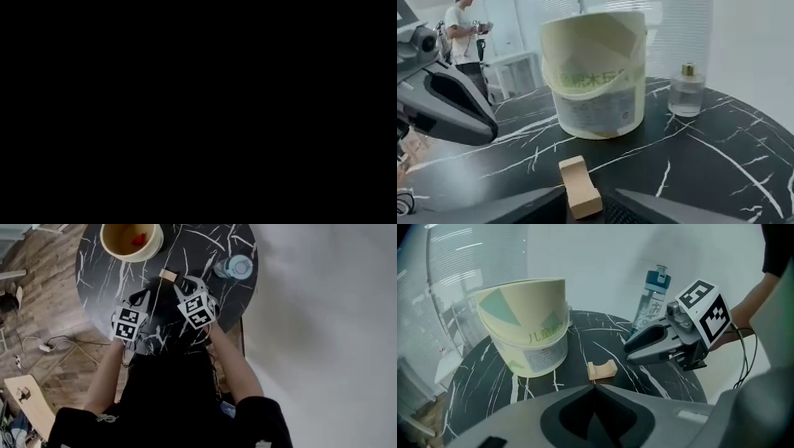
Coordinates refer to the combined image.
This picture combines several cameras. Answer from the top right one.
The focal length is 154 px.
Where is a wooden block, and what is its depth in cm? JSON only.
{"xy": [582, 188], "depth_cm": 15.3}
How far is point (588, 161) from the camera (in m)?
0.218
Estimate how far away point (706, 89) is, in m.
0.374
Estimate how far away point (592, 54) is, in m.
0.187
